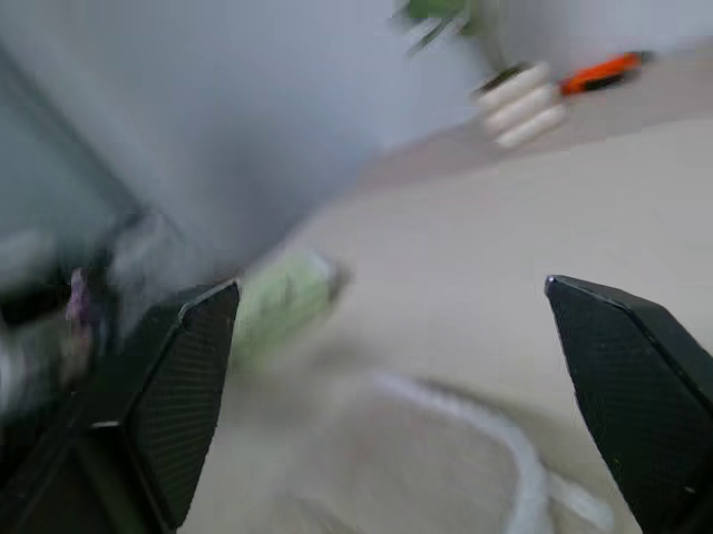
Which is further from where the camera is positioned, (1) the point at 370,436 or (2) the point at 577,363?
(1) the point at 370,436

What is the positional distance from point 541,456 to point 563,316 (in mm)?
147

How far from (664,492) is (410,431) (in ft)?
0.726

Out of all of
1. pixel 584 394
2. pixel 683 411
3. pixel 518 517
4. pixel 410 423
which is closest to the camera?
pixel 683 411

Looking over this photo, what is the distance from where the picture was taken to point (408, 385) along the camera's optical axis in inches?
12.26

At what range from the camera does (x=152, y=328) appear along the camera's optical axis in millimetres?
69

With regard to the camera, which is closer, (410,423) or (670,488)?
(670,488)

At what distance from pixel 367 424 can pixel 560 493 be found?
141 mm

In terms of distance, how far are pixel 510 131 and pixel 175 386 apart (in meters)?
0.566

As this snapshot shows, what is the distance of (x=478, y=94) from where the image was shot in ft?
1.857

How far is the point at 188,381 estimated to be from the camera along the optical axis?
0.071 m

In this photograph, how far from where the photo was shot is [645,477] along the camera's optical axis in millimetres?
69

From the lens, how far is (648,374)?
0.221ft

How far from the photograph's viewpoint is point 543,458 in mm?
209

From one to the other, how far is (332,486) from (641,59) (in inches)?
23.44

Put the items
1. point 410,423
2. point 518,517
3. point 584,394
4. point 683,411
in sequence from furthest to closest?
point 410,423
point 518,517
point 584,394
point 683,411

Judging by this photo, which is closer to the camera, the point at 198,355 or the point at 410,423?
the point at 198,355

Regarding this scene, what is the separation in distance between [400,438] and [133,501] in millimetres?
236

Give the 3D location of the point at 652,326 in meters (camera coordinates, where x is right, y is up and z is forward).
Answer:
(0.048, -0.010, 0.070)

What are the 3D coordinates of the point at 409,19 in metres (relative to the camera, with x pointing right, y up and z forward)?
(0.066, 0.291, 0.522)

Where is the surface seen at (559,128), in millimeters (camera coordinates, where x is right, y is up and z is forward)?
(249, 162, 530)

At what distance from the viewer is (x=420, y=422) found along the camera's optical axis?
276 millimetres

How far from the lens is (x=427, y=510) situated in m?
0.221
